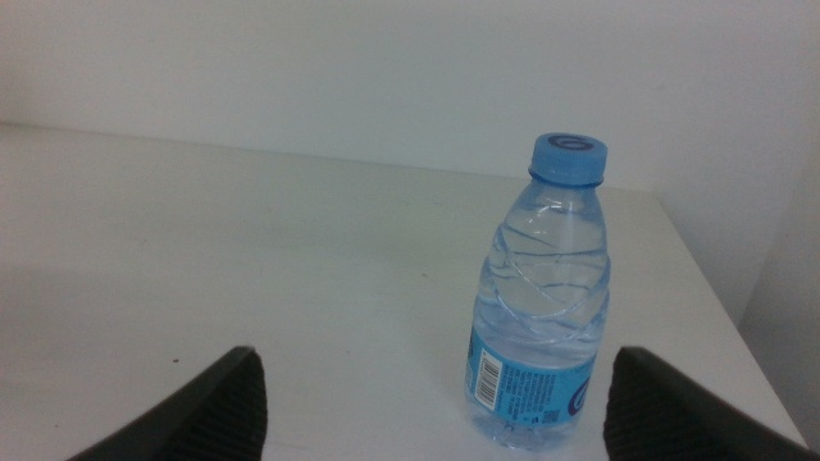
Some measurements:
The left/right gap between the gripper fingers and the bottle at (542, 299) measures 5.4 cm right.
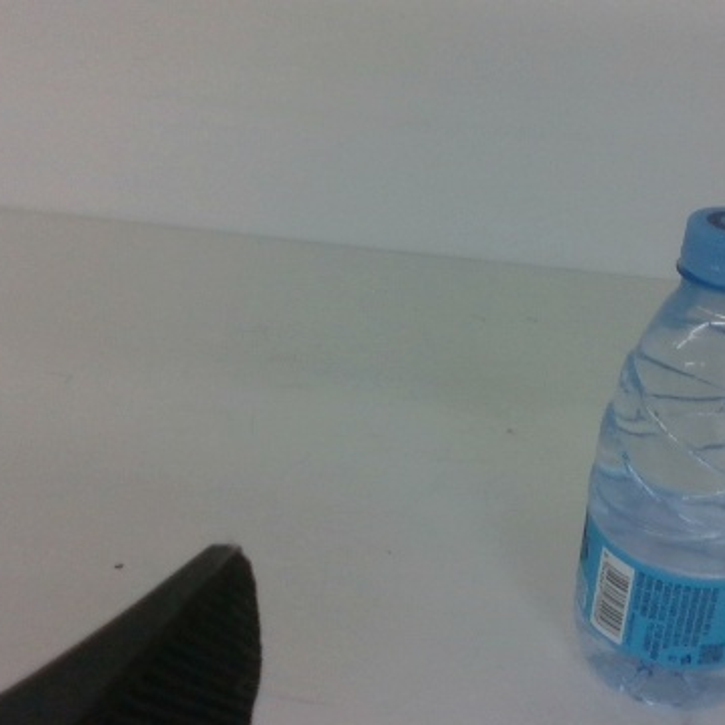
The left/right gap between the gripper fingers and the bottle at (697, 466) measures 5.5 cm right.
